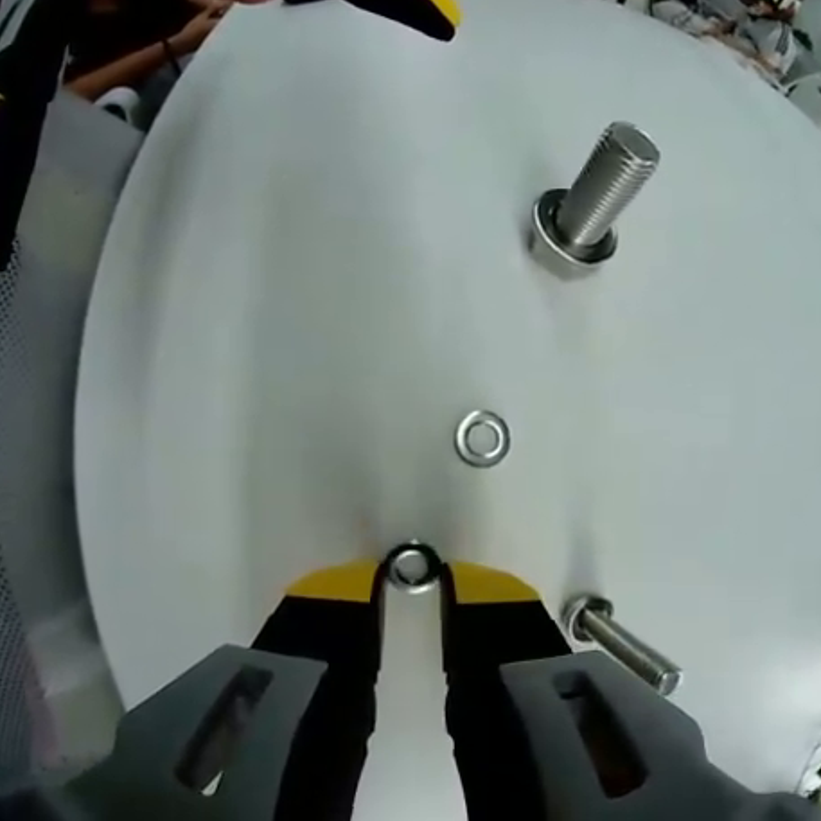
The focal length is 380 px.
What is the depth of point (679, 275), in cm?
13.9
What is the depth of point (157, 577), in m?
0.123
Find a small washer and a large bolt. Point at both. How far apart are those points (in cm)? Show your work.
Small washer: pixel (482, 453), depth ≈ 12.8 cm
Large bolt: pixel (573, 236), depth ≈ 12.0 cm
Offset across the image ≈ 8.6 cm
Depth offset = 12.8 - 12.0 = 0.8 cm
Distance = sqrt(offset across the image^2 + depth offset^2) = sqrt(8.6^2 + 0.8^2) = 8.6 cm
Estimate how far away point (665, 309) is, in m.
0.136
